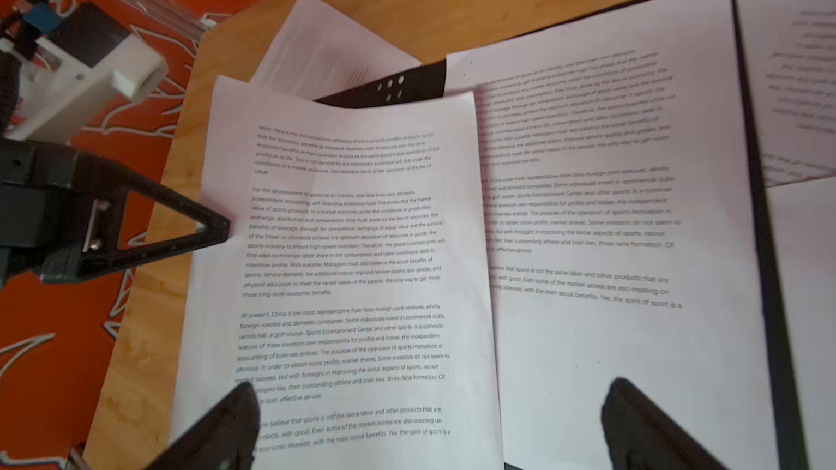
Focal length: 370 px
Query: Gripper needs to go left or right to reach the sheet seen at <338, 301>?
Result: left
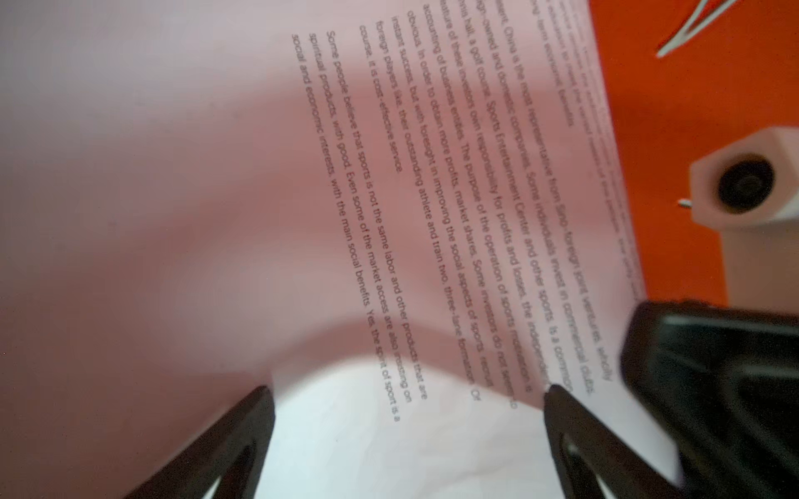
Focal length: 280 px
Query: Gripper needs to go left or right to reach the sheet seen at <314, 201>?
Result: left
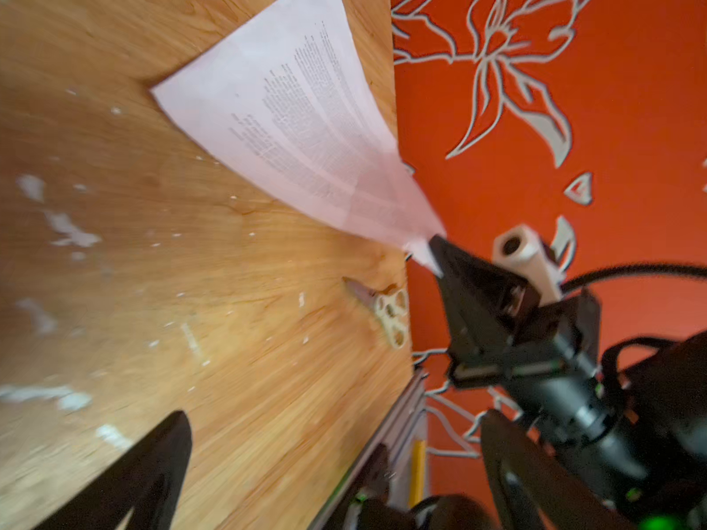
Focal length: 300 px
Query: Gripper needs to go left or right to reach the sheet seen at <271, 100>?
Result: left
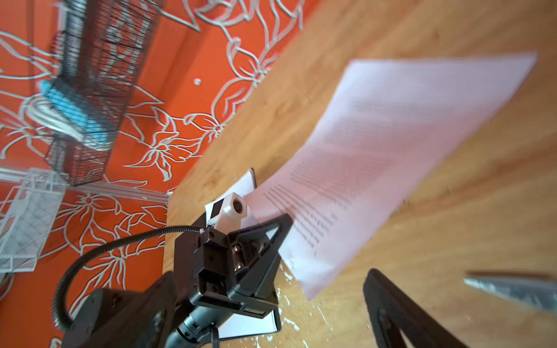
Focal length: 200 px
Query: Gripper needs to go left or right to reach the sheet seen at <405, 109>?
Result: right
